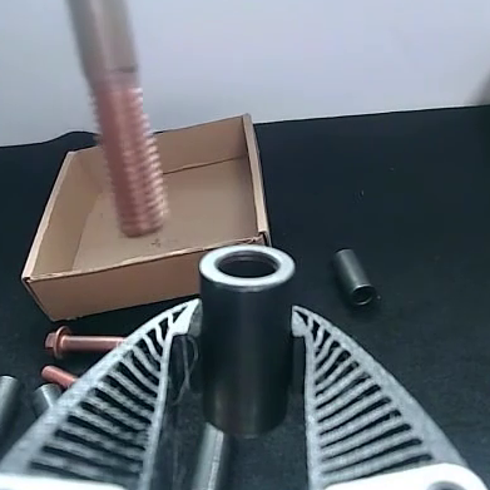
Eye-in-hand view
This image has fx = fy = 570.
How far is the dark sleeve from me, looking through this camera?
A. 252 millimeters
B. 54 millimeters
C. 116 millimeters
=> C
To grasp the dark sleeve, what opening width is needed, in mm?
=> 20 millimeters.
The dark sleeve length?
A. 14 millimeters
B. 29 millimeters
C. 20 millimeters
D. 42 millimeters
=> D
